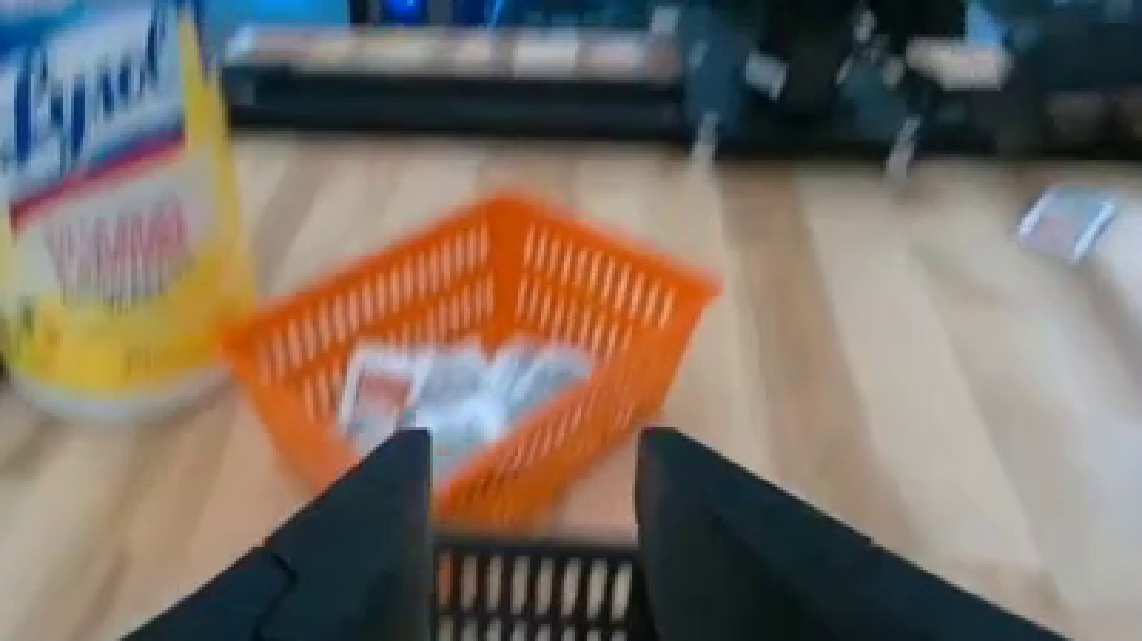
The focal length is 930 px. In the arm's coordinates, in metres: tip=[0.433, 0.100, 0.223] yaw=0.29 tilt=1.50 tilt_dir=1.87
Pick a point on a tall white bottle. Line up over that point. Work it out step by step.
Tall white bottle: at (66, 109)
Spot straight below the gripper: below the picture
Offset right in the picture ≈ -0.136 m
Offset up in the picture ≈ 0.209 m
Picture right, in the arm's axes = (cos(yaw), sin(yaw)) = (cos(0.29), sin(0.29)) = (0.958, 0.286)
Picture up, in the arm's axes = (-sin(yaw), cos(yaw)) = (-0.286, 0.958)
Move = offset right × picture right + offset up × picture up = -0.136 × (0.958, 0.286) + 0.209 × (-0.286, 0.958) = (-0.190, 0.161) m
Target = tip + move = (0.433, 0.100) + (-0.190, 0.161) = (0.243, 0.261) m
Length of the move = √((-0.190)² + 0.161²) = 0.249 m
Lined up before the move (within 0.02 m)? 0.249 ≥ 0.02, so no
